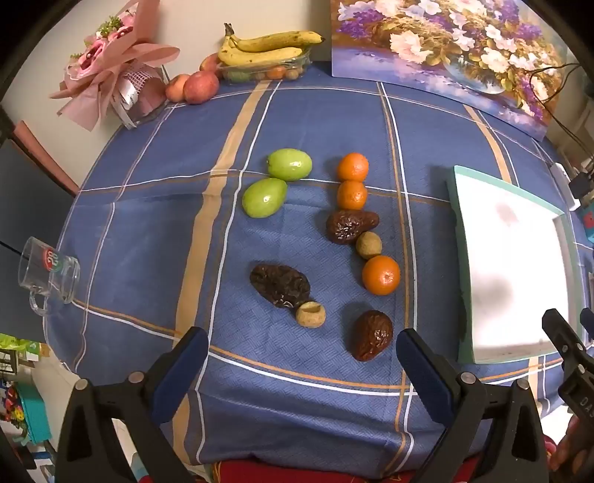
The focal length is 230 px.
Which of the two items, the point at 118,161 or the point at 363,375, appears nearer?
the point at 363,375

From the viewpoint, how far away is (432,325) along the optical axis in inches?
7.46

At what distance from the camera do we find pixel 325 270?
216 millimetres

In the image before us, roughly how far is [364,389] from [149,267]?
10.65 inches

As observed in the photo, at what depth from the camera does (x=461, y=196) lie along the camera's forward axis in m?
0.230

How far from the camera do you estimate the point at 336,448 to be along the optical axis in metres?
0.155

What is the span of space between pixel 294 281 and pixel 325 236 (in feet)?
0.210

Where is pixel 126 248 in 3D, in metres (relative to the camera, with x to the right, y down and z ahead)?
(-0.240, -0.017, 0.246)

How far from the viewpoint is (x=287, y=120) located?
29.1cm

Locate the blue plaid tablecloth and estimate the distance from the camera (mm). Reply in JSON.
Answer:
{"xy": [130, 238], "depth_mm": 250}

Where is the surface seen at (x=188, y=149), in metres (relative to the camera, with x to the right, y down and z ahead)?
(-0.175, -0.175, 0.293)

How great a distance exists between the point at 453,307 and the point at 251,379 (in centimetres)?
21.3

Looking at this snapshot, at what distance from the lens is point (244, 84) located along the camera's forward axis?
1.152ft

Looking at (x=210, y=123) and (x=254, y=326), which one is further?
(x=210, y=123)

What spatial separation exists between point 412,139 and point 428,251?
175 mm

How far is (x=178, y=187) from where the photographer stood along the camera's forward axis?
0.876 feet

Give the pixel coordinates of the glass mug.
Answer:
(48, 275)

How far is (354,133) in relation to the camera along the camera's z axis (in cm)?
27.3

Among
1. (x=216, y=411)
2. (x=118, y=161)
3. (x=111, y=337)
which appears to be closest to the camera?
(x=216, y=411)
